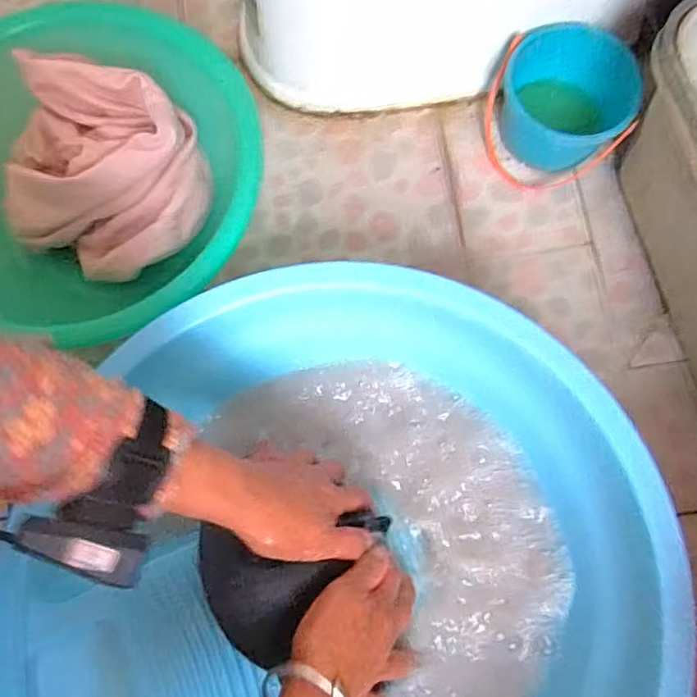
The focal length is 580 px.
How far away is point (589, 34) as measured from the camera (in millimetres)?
675

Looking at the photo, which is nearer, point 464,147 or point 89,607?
point 89,607

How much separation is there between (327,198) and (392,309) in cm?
24.4

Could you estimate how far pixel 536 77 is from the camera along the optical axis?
0.690 m

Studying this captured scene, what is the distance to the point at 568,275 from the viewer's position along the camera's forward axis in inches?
25.65

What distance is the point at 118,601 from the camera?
0.440 meters

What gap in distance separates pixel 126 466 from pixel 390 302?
0.247m

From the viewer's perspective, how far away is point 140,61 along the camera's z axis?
61.5 centimetres

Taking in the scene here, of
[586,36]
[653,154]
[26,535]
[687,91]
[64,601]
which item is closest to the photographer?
[26,535]

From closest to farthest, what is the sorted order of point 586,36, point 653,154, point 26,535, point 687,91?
point 26,535 → point 687,91 → point 653,154 → point 586,36

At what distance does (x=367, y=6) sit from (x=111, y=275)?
0.387 m

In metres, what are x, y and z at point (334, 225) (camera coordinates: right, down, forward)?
(-0.016, -0.142, 0.665)

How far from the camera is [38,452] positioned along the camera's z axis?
287 mm

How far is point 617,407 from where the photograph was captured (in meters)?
0.466

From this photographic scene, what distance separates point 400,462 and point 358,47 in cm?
45.6

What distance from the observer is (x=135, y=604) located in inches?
17.49

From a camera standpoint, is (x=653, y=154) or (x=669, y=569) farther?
(x=653, y=154)

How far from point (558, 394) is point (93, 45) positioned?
0.583 m

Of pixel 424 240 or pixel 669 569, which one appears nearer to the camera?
pixel 669 569

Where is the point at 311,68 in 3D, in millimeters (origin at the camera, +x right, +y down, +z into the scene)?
(-43, -324, 670)

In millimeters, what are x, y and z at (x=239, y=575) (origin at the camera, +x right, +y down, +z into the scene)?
(-79, 163, 417)

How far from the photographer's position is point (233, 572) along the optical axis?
417mm

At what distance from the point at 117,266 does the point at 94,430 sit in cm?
32.6
